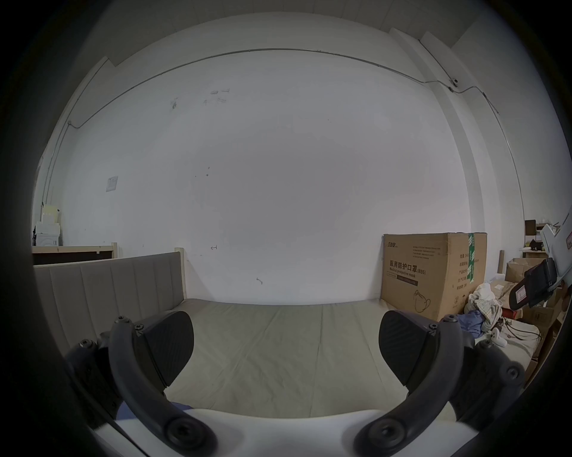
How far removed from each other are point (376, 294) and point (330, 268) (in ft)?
1.519

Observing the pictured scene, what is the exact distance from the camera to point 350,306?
102.3 cm

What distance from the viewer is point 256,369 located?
45.5 centimetres

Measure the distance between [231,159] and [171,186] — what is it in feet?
1.822

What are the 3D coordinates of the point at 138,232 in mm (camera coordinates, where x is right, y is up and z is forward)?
(-1309, -30, 1127)

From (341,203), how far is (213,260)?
3.326 feet

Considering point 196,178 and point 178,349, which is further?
point 196,178

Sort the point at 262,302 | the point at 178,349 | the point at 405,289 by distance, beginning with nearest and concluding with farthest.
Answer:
the point at 178,349, the point at 405,289, the point at 262,302

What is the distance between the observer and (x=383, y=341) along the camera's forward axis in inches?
2.82

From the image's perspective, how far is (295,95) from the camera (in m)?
1.205

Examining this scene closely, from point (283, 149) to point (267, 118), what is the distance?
0.334 meters

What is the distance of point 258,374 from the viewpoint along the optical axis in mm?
431

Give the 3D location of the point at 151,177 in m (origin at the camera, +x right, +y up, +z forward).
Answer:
(-1.204, 0.463, 1.153)

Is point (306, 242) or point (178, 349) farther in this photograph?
point (306, 242)

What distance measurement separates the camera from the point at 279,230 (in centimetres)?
115.6

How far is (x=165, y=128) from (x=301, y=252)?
1.717m

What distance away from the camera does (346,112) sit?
1201 millimetres

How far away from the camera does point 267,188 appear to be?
116.6 cm

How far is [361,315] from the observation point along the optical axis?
87.0cm

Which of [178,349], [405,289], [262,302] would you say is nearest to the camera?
[178,349]

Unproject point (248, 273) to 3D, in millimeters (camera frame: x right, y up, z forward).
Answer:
(-266, -310, 1137)

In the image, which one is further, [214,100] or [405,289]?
[214,100]

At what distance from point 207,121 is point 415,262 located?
1.883 meters
